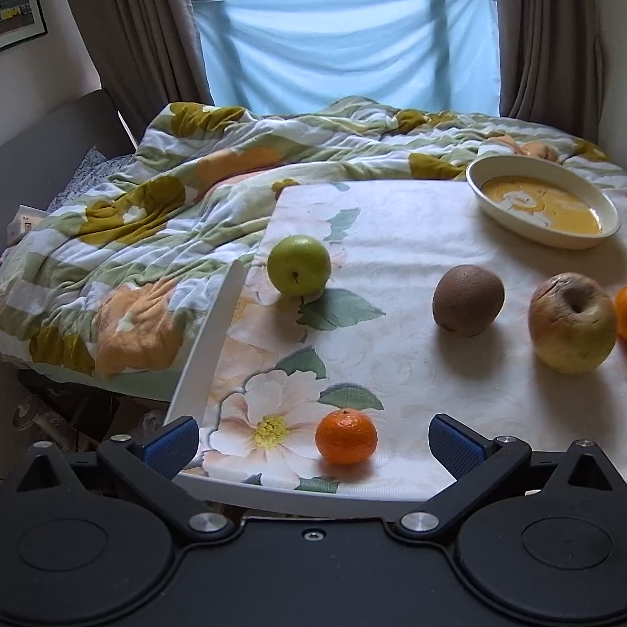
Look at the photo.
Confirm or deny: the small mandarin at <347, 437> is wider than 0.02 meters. yes
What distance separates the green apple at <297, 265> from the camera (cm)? 28.2 centimeters
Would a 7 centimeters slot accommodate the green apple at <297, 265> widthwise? yes
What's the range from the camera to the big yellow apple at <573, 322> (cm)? 18.6 centimeters
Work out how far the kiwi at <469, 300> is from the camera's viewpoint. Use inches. 9.3 inches
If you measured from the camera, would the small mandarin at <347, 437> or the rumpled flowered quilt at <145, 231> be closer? the small mandarin
